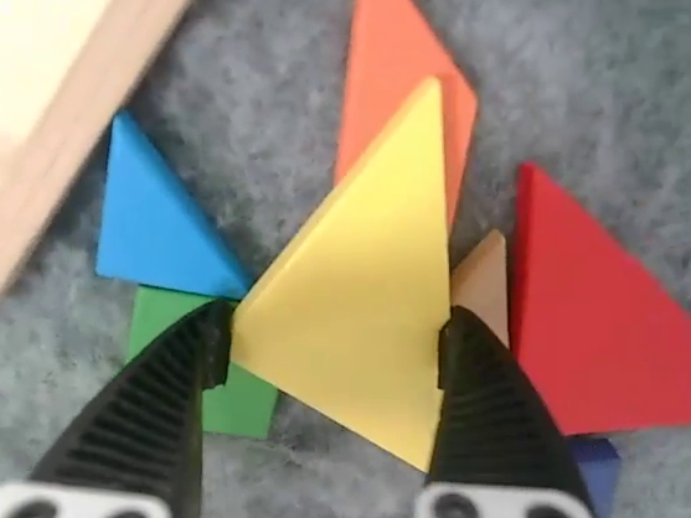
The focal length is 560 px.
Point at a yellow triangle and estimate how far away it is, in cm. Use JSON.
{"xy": [378, 234], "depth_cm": 10.8}
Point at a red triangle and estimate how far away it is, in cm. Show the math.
Position in the image: (596, 309)
Edge pixels: (510, 298), (669, 298)
Size in the image = 669 - 510 = 159 px
Actual size ≈ 3.4 cm
Distance from the camera = focal length · actual size / size in the image = 560 · 3.4 / 159 = 12.0 cm
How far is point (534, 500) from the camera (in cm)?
7.4
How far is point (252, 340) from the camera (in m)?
0.115
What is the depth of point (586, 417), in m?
0.134
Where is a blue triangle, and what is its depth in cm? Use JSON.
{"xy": [155, 227], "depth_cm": 11.3}
